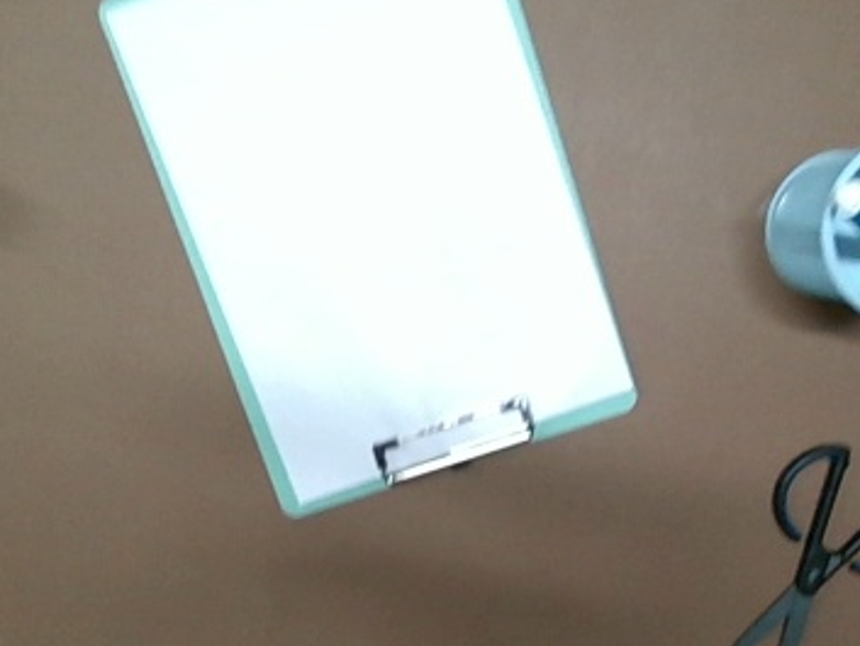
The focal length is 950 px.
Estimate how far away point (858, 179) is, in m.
0.52
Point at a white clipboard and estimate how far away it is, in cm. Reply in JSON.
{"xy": [342, 103], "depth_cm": 52.5}
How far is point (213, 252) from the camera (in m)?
0.54
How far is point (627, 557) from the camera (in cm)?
57.1
